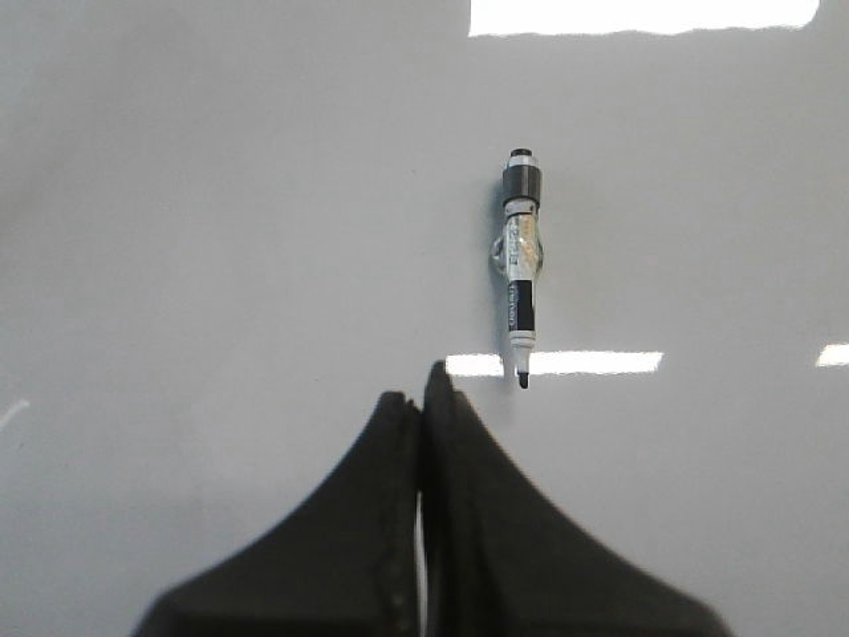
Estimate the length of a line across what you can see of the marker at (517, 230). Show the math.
Actual size ≈ 13.1 cm
Edge pixels: (517, 149), (517, 376)
Size in the image = 376 - 149 = 227 px
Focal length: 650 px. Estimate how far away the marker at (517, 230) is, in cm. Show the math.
Depth = focal length * actual size / size in the image = 650 * 13.1 / 227 = 37.5 cm
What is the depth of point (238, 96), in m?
0.401
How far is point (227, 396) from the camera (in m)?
0.369
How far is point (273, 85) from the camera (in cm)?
40.3
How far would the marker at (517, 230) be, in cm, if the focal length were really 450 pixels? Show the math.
Depth = focal length * actual size / size in the image = 450 * 13.1 / 227 = 26.0 cm
